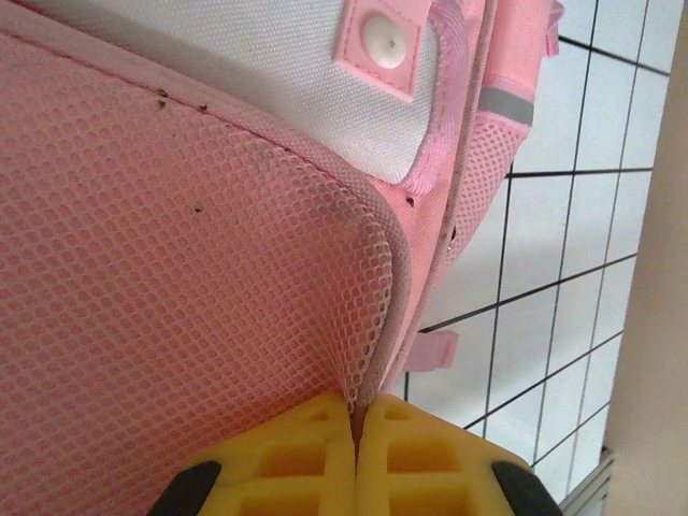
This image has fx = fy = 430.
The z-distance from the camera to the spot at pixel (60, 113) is 0.073 metres.
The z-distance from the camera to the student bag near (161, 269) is 0.083 metres.
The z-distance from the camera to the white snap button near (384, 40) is 0.106 metres.
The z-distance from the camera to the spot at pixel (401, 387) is 0.282 metres.
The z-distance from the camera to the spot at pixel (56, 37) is 0.072 metres.
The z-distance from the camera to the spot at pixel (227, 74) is 0.089 metres.
